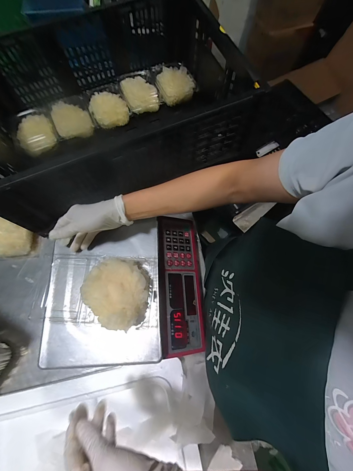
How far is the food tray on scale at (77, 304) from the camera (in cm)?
37.8
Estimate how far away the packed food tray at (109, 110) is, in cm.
62.6
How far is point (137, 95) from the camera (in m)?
0.617
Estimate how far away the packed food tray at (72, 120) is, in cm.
61.6
